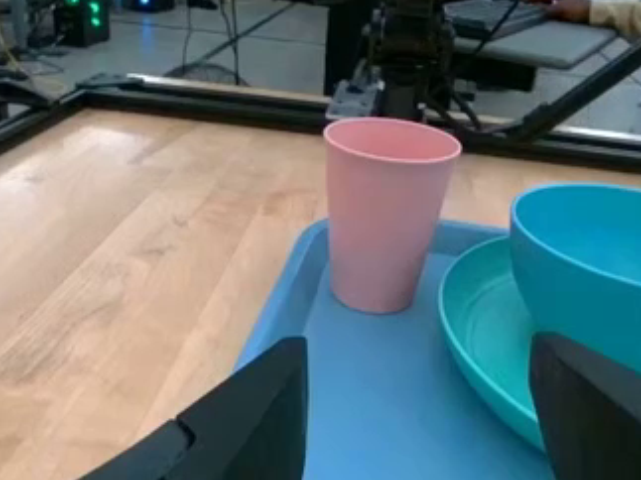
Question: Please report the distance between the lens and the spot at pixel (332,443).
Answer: about 32 cm

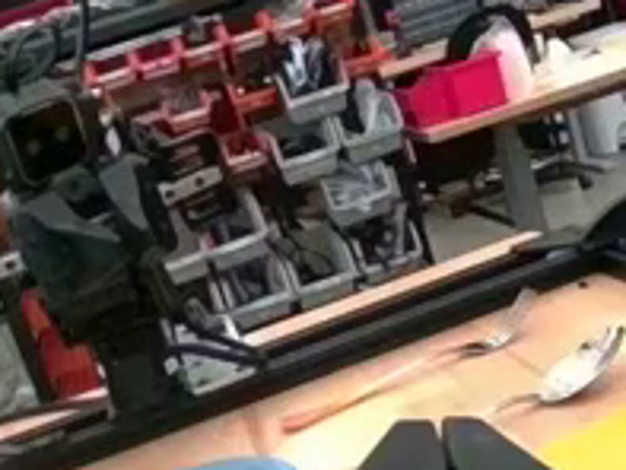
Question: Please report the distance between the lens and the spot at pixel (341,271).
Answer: about 244 cm

